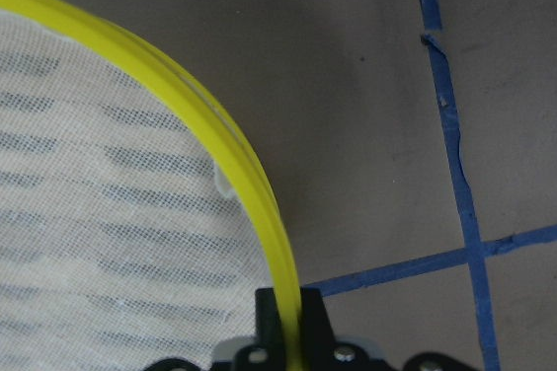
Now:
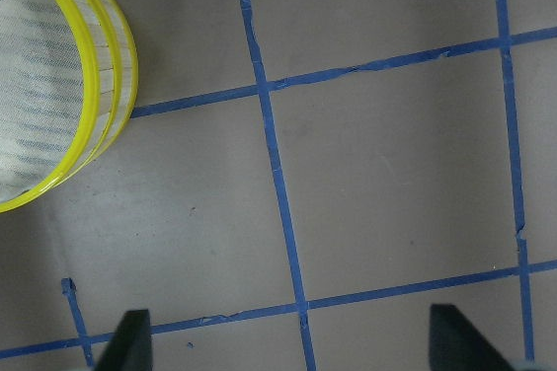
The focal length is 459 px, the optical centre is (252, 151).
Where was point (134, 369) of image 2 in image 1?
on the gripper
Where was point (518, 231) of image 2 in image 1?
out of view
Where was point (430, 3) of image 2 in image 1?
out of view
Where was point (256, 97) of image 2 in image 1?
[464, 267]
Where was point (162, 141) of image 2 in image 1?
hidden
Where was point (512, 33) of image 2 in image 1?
out of view
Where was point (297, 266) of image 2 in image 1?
out of view
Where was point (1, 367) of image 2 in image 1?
out of view
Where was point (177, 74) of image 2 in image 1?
[335, 237]
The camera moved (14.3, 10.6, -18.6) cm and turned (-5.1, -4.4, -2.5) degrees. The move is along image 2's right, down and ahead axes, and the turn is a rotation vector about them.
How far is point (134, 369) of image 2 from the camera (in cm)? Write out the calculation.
Same point in image 1: it moves with the camera, so can't triangulate
Depth ≈ 12.6 cm
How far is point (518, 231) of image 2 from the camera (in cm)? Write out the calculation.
Same point in image 1: out of view, so can't triangulate
Depth ≈ 47.7 cm
